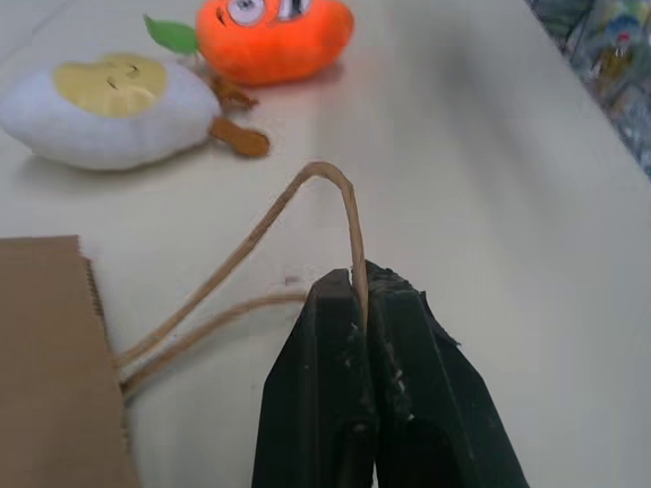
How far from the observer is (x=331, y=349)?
0.066 m

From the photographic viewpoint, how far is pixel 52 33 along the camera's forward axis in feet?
1.072

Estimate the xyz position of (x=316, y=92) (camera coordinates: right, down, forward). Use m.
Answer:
(-0.005, -0.088, 0.262)

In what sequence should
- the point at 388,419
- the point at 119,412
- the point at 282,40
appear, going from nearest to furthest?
1. the point at 388,419
2. the point at 119,412
3. the point at 282,40

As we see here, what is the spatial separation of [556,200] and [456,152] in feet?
0.170

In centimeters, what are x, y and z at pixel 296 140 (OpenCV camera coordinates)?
(-1.5, -5.3, 23.1)

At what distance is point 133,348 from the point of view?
0.147m

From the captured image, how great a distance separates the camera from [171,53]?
0.960 feet

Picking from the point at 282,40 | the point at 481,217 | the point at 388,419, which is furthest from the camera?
the point at 282,40

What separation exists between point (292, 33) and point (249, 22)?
0.078 ft

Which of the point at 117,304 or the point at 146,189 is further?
the point at 146,189

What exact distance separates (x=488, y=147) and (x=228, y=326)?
15.7 centimetres

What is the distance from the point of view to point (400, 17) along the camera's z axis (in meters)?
0.328

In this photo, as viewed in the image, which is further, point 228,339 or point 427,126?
point 427,126

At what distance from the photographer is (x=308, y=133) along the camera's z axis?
0.773 ft

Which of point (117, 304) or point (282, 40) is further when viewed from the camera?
point (282, 40)

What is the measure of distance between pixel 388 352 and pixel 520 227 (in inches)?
5.68

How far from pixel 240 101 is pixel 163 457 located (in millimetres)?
191

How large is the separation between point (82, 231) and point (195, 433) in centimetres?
10.4

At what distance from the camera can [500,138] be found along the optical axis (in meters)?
0.232

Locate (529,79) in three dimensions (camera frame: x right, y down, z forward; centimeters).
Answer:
(12.2, -9.8, 27.0)

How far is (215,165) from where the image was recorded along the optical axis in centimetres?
21.7

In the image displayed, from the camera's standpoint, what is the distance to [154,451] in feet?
0.417
